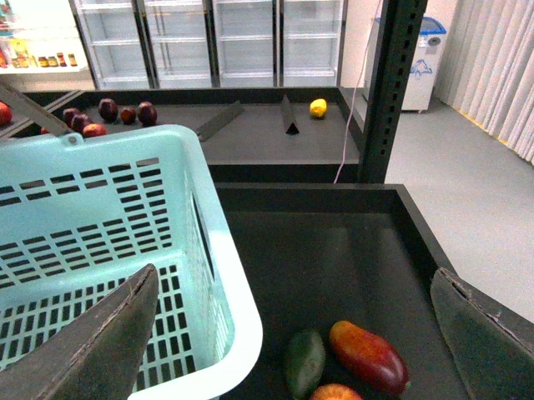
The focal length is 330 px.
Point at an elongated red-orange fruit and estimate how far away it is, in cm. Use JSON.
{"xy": [367, 354], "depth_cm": 46.4}
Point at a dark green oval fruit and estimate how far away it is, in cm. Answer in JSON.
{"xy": [304, 362], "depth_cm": 45.9}
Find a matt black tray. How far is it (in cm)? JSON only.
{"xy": [334, 251], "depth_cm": 71.7}
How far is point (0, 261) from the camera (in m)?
0.387
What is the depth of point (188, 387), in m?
0.179
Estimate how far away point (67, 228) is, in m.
0.396
